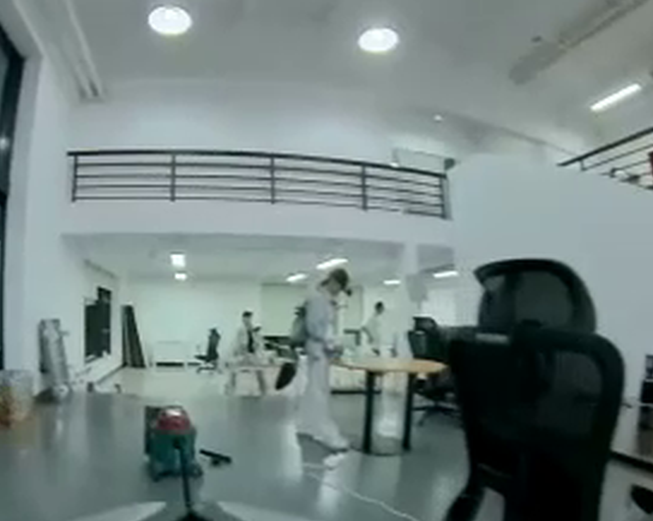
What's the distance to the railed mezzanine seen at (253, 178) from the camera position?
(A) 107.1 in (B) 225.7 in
B

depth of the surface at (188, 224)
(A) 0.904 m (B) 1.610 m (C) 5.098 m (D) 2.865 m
C

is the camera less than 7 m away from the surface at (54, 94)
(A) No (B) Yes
B

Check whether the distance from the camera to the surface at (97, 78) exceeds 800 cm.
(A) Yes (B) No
B

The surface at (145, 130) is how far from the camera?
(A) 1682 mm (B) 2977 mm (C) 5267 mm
C

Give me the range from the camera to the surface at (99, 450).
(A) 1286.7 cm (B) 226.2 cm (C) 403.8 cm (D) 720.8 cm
B

